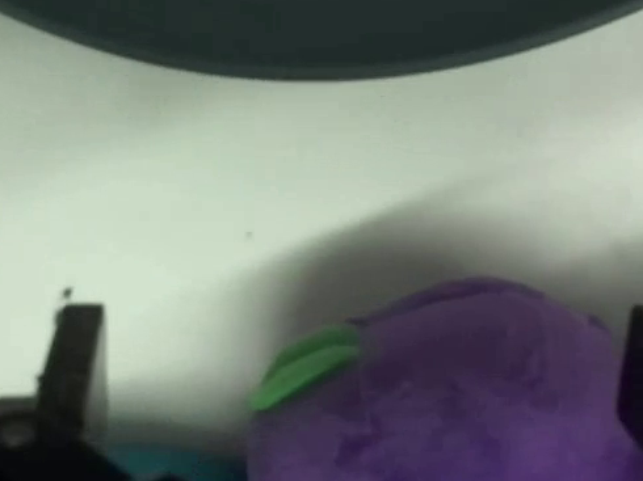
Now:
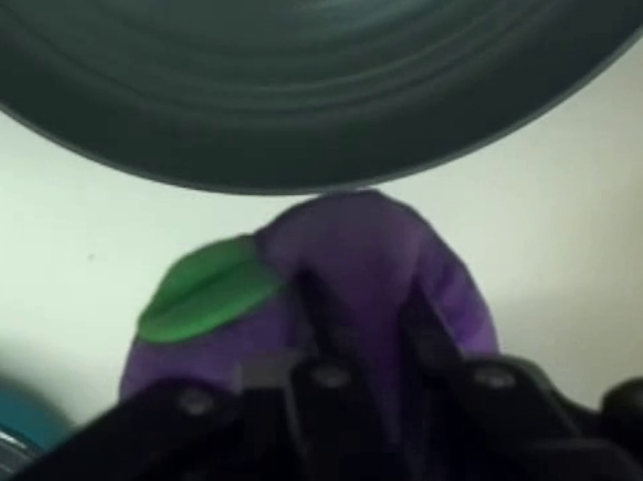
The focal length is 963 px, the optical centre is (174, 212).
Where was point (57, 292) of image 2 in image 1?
[206, 299]
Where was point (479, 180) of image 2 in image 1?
out of view
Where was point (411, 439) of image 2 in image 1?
on the gripper
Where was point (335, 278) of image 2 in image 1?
on the gripper
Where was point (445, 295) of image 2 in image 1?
on the gripper
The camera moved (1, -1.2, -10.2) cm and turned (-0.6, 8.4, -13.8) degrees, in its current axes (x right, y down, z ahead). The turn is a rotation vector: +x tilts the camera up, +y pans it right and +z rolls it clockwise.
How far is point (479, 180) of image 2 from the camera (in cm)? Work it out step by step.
In image 1: out of view, so can't triangulate
Depth by eye ≈ 31.2 cm
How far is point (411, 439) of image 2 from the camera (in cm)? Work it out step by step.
In image 1: it moves with the camera, so can't triangulate
Depth by eye ≈ 14.1 cm
